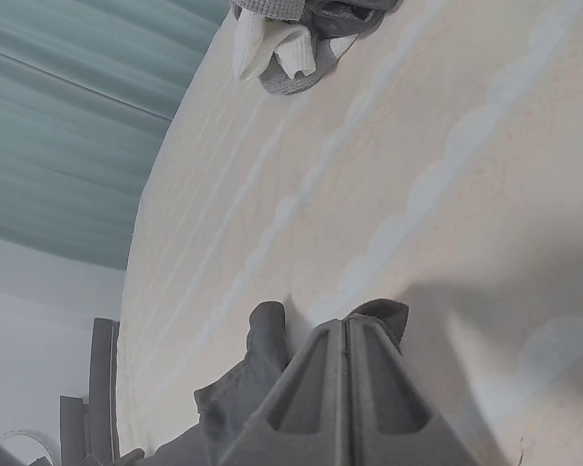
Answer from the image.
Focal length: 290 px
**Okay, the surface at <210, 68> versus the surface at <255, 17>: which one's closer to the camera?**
surface at <255, 17>

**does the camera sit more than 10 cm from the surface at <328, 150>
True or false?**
true

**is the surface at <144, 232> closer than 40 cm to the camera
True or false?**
false

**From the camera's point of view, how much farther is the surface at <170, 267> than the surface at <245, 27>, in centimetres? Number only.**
31.2

